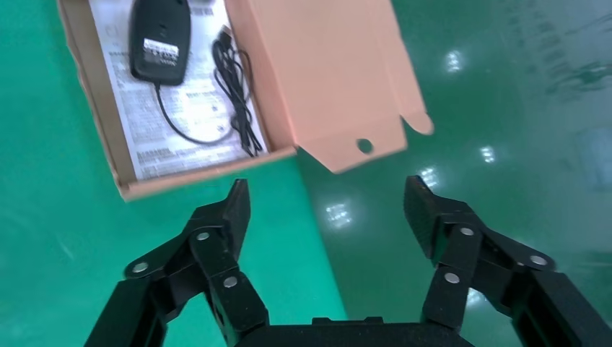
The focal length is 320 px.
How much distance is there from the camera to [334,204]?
17.00 inches

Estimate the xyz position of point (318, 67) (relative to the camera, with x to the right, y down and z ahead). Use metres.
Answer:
(0.013, -0.133, 0.383)

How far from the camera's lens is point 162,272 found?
0.095 metres

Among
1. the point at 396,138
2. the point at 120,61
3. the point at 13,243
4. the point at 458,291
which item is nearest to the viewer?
the point at 458,291

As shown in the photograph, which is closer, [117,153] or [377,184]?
[117,153]

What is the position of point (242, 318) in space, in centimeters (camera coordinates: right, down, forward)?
(-1.6, 3.4, 7.6)

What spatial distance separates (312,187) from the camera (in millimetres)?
419

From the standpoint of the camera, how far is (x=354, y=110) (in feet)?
1.302

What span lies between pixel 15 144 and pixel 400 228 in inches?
18.38

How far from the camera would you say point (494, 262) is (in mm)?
103

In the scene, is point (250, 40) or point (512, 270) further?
point (250, 40)

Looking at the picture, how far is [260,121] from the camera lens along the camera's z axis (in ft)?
1.254

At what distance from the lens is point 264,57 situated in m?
0.361

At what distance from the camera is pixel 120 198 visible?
0.300 m

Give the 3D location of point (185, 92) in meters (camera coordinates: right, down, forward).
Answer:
(-0.136, -0.094, 0.347)

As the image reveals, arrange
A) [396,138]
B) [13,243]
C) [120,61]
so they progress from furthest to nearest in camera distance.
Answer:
[396,138], [120,61], [13,243]

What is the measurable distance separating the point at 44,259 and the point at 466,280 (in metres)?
0.323

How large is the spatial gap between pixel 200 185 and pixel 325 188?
0.165 meters

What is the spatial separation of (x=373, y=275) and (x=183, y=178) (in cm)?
29.3

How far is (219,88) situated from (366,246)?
0.288 m

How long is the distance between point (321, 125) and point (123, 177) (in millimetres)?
214

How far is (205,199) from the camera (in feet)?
1.129

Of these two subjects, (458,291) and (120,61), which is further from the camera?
(120,61)
